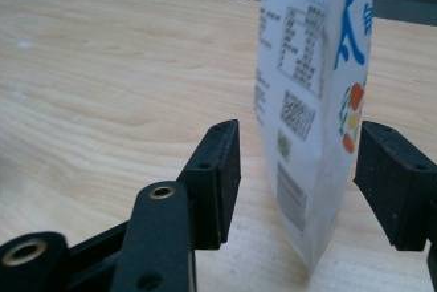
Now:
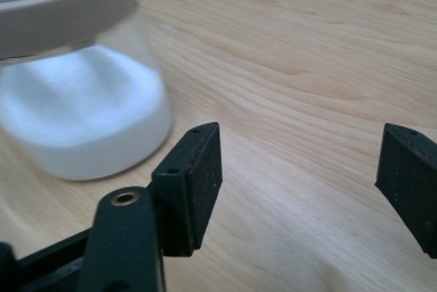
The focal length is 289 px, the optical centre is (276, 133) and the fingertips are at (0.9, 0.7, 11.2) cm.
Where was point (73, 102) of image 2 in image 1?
out of view
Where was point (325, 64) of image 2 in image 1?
[171, 110]
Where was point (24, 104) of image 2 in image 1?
out of view
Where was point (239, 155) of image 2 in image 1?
[62, 217]
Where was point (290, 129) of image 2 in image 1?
[121, 181]
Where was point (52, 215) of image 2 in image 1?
out of view
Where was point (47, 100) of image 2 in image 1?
out of view
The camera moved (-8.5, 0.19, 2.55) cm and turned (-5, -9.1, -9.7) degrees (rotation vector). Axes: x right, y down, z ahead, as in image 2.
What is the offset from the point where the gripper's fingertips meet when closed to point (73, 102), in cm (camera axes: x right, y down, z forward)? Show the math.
Match in image 1: out of view, so can't triangulate
Depth by eye ~ 12.3 cm
Right of the camera = (x - centre x) * depth / focal length = (73 - 276) * 12.3 / 289 = -8.6 cm
Down from the camera = (y - centre y) * depth / focal length = (102 - 133) * 12.3 / 289 = -1.3 cm
From the fingertips = (right, down, depth) - fingertips = (-8.6, -1.3, 12.3) - (0.9, 0.7, 11.2) = (-9.5, -2.0, 1.1) cm
Between the fingers? no
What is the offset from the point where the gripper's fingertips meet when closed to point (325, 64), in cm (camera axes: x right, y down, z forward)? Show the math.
Match in image 1: (171, 110)
Lens distortion: small
Without the rotation = (171, 110) rotated by (5, 9.1, 9.7) degrees = (227, 73)
Parallax in x = 227 - 325 = -98 px
Pixels from centre = 227 - 276 = -49 px
Depth = (focal length * move right - pixels from centre * move ahead) / parallax = (289 * (-8.5) - (-49) * 2.55) / (-98) = (-2456.5 - (-124.95)) / (-98) = -2331.55 / (-98) = 23.8 cm
Right of the camera = (x - centre x) * depth / focal length = (325 - 276) * 23.8 / 289 = 4.0 cm
Down from the camera = (y - centre y) * depth / focal length = (64 - 133) * 23.8 / 289 = -5.7 cm
From the fingertips = (right, down, depth) - fingertips = (4.0, -5.7, 23.8) - (0.9, 0.7, 11.2) = (3.1, -6.4, 12.6) cm
Between the fingers? no
